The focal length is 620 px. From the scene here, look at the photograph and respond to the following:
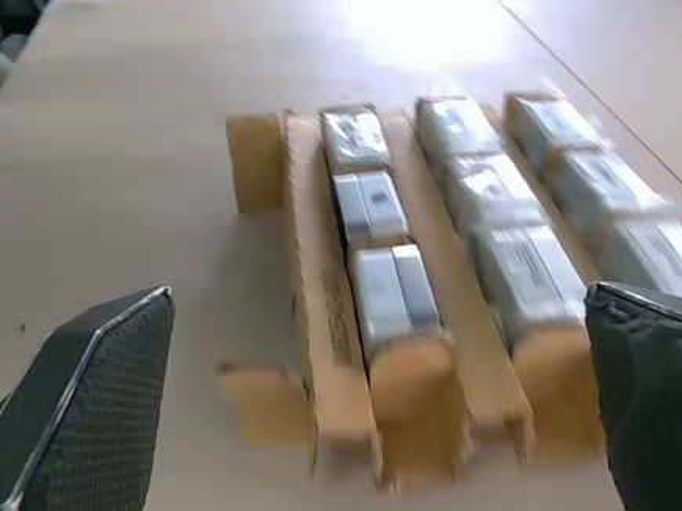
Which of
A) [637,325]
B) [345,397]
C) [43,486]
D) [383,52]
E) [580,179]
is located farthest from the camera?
[383,52]

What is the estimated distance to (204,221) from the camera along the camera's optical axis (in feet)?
1.000

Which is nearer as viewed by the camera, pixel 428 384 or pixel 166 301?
pixel 166 301

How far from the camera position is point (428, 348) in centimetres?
17.6

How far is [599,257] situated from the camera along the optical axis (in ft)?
0.722

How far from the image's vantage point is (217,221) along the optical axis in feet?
1.000

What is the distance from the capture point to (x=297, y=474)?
196 millimetres

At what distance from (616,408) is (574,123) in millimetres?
216

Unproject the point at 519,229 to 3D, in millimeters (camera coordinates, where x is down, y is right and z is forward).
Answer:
(-9, 62, 216)

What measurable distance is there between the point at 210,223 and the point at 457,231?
127 millimetres

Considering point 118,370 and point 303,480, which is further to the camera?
point 303,480

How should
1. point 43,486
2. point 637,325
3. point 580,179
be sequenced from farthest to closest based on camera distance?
point 580,179 > point 637,325 > point 43,486

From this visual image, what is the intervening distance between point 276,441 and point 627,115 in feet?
0.959

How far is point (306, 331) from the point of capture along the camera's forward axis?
193 millimetres

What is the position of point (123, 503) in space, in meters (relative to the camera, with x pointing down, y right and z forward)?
(0.030, -0.027, 0.074)

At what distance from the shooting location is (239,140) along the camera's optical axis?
27.8cm

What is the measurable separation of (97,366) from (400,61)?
0.419 meters

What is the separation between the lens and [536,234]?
214 millimetres

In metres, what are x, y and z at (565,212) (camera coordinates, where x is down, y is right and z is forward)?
(-0.017, 0.087, 0.245)

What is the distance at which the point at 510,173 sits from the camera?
24.7 cm

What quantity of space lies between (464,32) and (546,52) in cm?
7.0

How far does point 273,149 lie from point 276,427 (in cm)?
13.6

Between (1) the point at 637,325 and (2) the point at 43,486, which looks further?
(1) the point at 637,325
